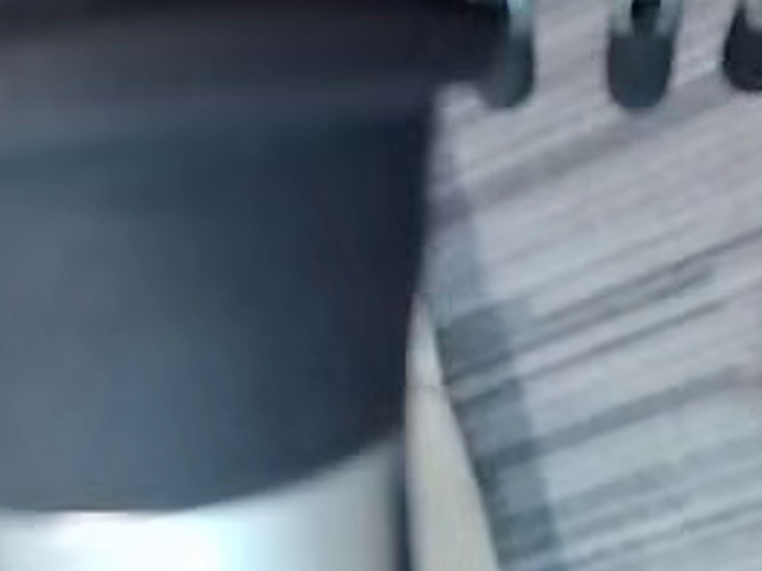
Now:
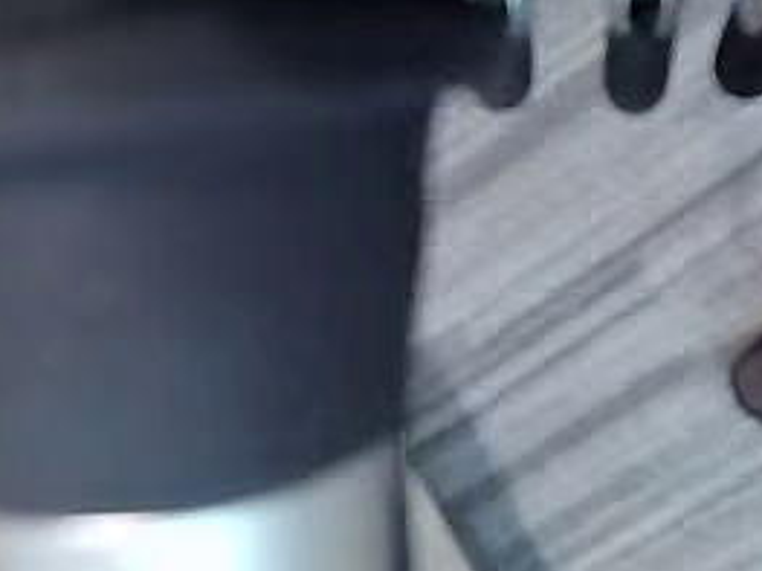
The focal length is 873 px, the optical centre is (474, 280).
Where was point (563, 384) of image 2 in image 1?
[611, 370]
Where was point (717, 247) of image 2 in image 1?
out of view
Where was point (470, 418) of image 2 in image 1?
[520, 382]
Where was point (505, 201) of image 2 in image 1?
[595, 188]
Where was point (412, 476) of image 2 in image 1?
[451, 426]
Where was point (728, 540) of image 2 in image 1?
[737, 554]
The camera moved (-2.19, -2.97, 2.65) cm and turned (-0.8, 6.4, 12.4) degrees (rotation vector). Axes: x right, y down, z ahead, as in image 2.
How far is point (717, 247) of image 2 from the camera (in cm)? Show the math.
Same point in image 1: out of view, so can't triangulate
Estimated depth: about 57.1 cm
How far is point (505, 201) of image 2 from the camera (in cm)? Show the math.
Same point in image 1: (595, 188)
Lens distortion: small
Corrected for the turn = (595, 188) rotated by (0.8, -6.4, -12.4) degrees = (474, 163)
Shift in y = 163 - 201 = -38 px
Pixels from centre = 163 - 280 = -117 px
Depth = (focal length * move down - pixels from centre * move ahead) / shift = (873 * (-2.97) - (-117) * 2.65) / (-38) = (-2592.81 - (-310.05)) / (-38) = -2282.76 / (-38) = 60.1 cm
